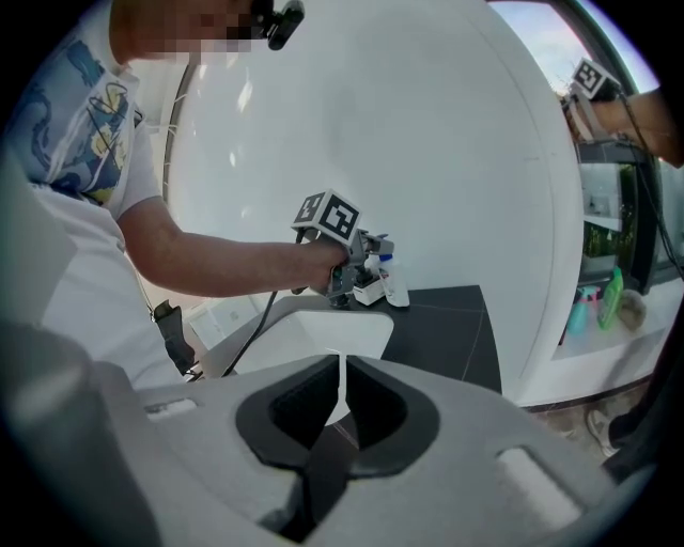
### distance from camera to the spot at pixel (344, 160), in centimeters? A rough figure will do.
38 centimeters

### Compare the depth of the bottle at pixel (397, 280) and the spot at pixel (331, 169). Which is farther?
The spot at pixel (331, 169)

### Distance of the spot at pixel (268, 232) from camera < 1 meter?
Yes

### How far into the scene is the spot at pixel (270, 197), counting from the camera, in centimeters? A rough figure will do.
56 centimeters

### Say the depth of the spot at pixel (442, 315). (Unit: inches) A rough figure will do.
11 inches

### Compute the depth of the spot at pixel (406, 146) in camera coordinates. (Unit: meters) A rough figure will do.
0.30 meters

